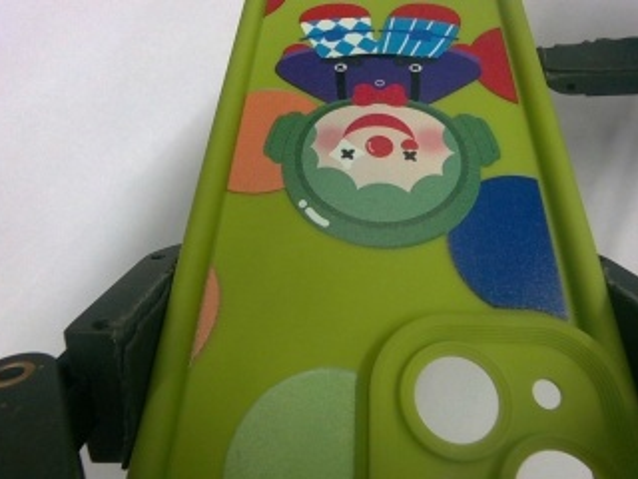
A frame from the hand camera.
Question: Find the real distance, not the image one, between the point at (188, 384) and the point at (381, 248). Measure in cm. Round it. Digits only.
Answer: 4

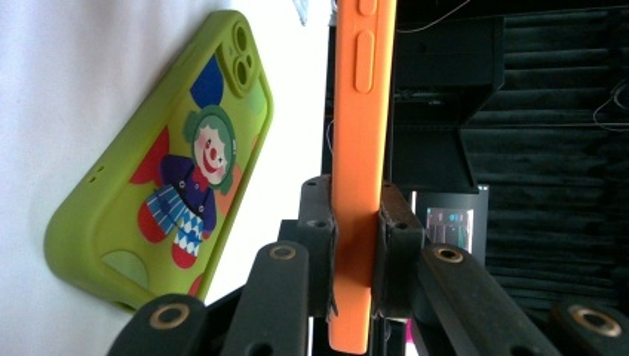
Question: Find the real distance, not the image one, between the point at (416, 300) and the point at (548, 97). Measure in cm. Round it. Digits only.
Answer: 209

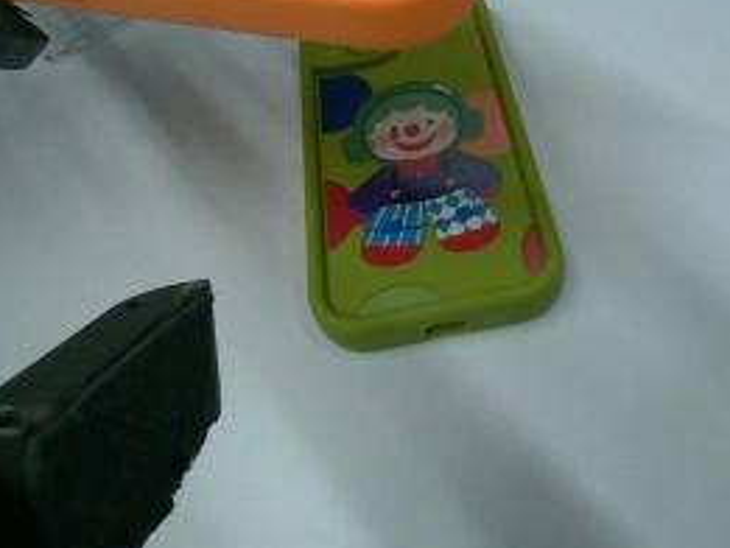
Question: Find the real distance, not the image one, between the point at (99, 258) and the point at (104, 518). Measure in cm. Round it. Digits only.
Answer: 18

